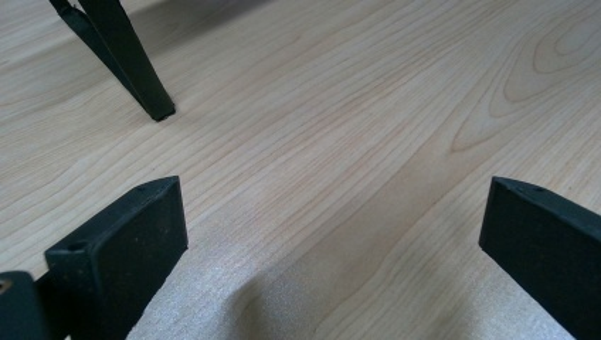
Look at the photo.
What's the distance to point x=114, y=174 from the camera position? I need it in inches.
about 9in
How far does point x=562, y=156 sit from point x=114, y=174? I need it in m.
about 0.32m
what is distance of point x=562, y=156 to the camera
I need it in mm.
about 207mm
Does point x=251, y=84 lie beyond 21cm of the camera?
yes
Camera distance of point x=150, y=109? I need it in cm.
about 24cm
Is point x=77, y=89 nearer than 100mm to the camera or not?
no
